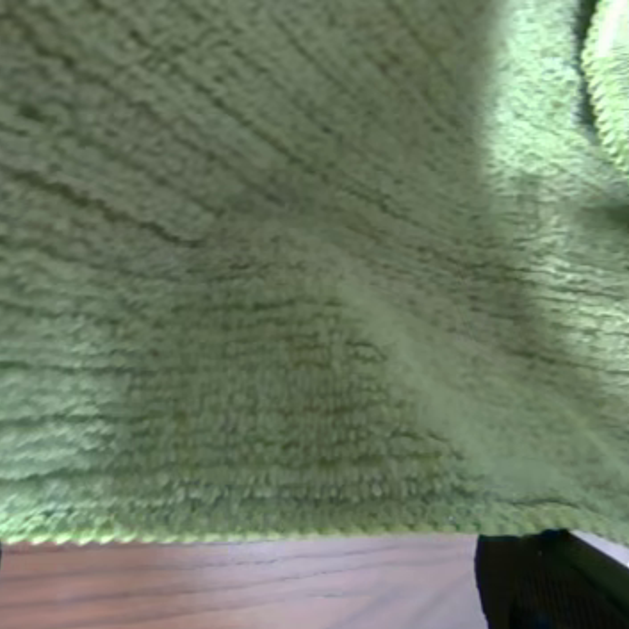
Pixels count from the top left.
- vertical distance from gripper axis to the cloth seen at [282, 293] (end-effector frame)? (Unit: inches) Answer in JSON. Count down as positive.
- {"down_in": -1.4}
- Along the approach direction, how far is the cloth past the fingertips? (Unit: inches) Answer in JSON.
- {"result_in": 0.5}
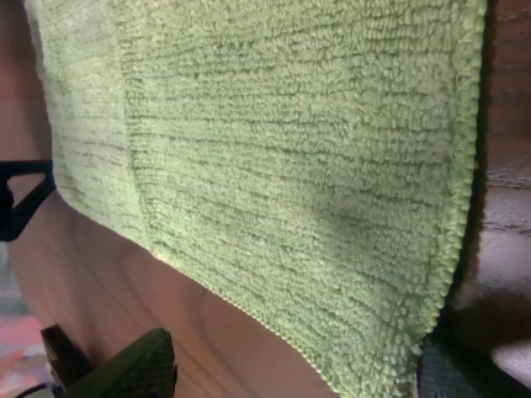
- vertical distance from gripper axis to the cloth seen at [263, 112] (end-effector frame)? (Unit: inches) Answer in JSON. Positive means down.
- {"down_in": -1.9}
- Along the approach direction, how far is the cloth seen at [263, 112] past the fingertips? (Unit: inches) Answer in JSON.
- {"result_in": 1.7}
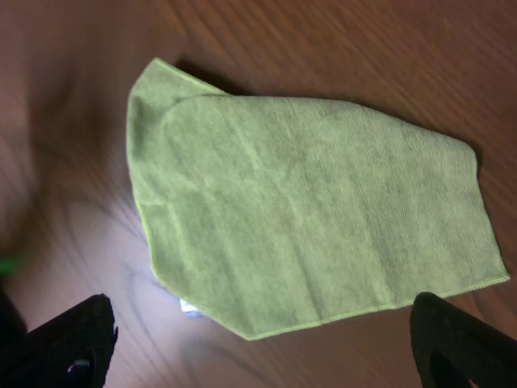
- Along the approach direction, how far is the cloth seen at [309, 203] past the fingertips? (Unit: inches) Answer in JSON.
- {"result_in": 8.0}
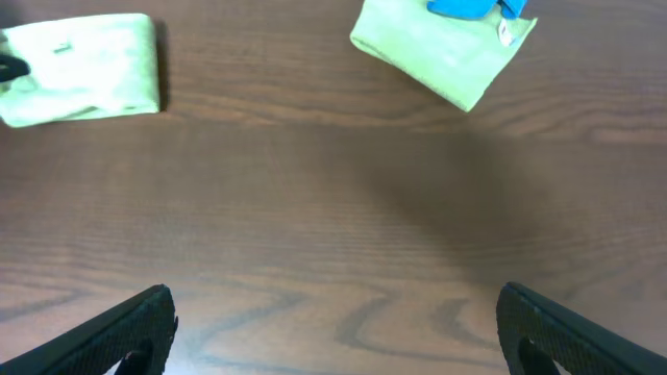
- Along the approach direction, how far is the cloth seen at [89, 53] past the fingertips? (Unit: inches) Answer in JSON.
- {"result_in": 12.0}
